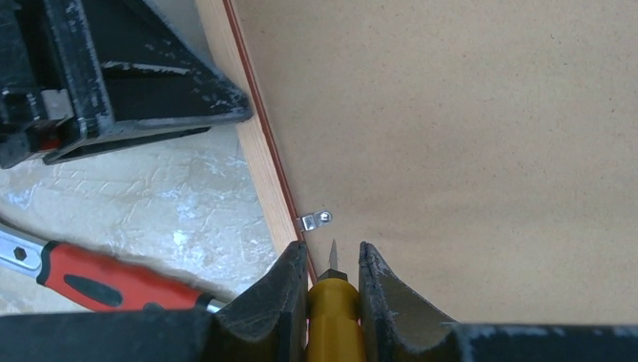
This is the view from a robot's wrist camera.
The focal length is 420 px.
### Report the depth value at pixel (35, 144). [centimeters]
Depth: 14.2 centimeters.

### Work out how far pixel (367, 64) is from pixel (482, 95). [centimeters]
That's roughly 5.9 centimeters.

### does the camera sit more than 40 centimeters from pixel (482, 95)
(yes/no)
no

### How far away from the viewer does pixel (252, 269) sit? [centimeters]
About 25.0 centimeters from the camera.

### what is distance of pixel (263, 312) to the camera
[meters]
The camera is 0.083 meters from pixel (263, 312).

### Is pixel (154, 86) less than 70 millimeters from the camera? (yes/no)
no

